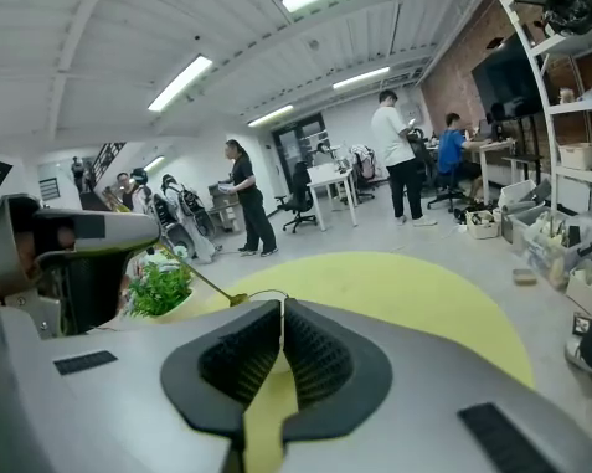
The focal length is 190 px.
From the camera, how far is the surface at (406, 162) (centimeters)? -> around 204.7 centimeters
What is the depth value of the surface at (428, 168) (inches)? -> around 90.4 inches
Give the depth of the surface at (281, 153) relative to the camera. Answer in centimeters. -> around 547.4 centimeters
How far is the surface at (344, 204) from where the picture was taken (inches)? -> around 173.1 inches
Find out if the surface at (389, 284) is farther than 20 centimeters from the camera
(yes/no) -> yes
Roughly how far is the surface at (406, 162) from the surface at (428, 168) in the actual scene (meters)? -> around 0.594 meters
